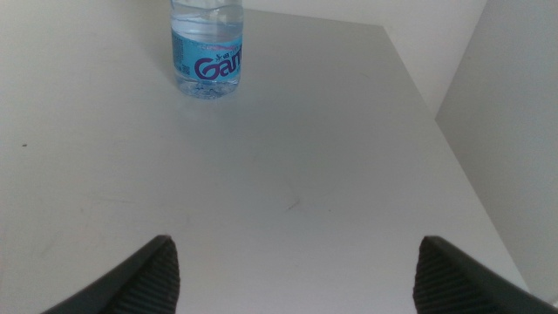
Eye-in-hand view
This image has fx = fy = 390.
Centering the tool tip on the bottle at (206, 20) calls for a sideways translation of 2.8 inches left.
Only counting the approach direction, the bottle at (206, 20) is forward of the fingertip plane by 10.3 inches.
